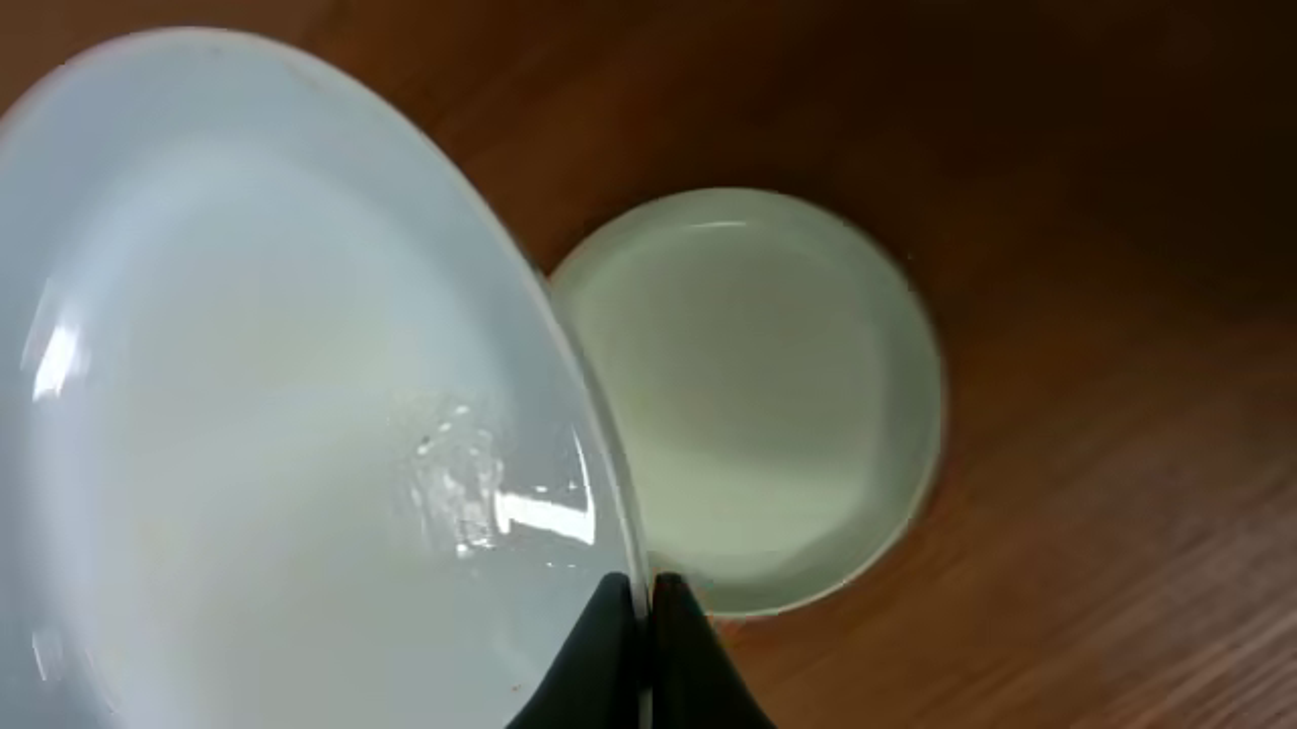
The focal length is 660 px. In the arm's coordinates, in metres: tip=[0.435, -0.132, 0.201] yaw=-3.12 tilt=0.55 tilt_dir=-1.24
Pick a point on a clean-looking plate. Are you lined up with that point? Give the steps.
Clean-looking plate: pixel (266, 365)
Spot straight below the gripper: (729, 483)
Offset right in the picture ≈ -0.084 m
Offset up in the picture ≈ 0.038 m
Picture right, in the arm's axes = (cos(yaw), sin(yaw)) = (cos(-3.12), sin(-3.12)) = (-1.000, -0.022)
Picture up, in the arm's axes = (-sin(yaw), cos(yaw)) = (0.022, -1.000)
Move = offset right × picture right + offset up × picture up = -0.084 × (-1.000, -0.022) + 0.038 × (0.022, -1.000) = (0.085, -0.036) m
Target = tip + move = (0.435, -0.132) + (0.085, -0.036) = (0.520, -0.168) m
Length of the move = √(0.085² + (-0.036)²) = 0.092 m
Lined up (within 0.02 m)? 0.092 ≥ 0.02, so no
